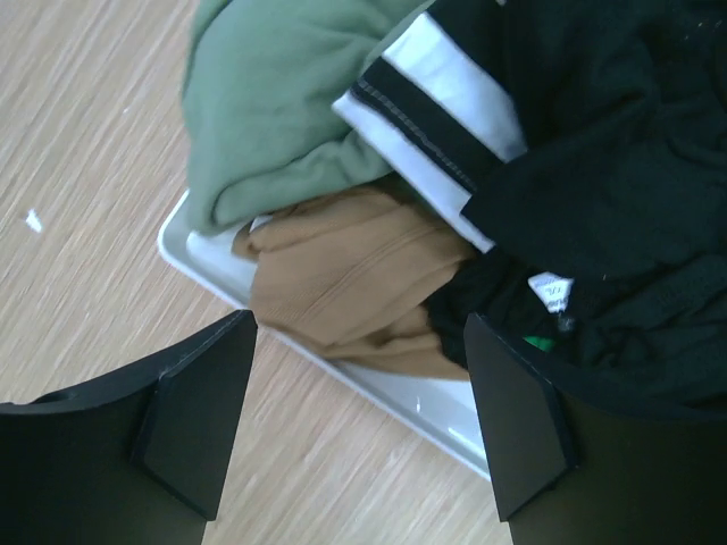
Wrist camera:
Measured from the camera, the spot at pixel (561, 251) is 16 cm away.
Comparing the spot at pixel (682, 169) with the spot at pixel (235, 241), the object at greater depth is the spot at pixel (235, 241).
The spot at pixel (85, 510) sits 7 cm from the camera.
From the spot at pixel (609, 265) to the spot at pixel (507, 63) it is 8 cm.
The distance between the lens and the spot at pixel (324, 225) is 23 cm.
